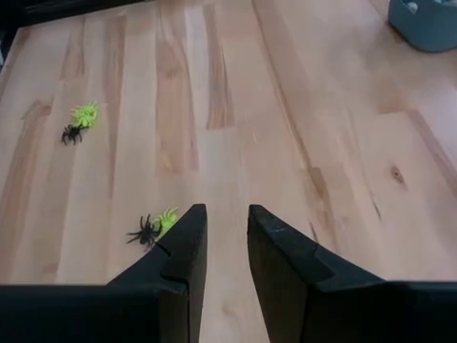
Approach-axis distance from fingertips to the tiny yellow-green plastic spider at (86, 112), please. 26.8 centimeters
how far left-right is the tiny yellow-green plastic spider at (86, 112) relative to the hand 14.9 centimeters left
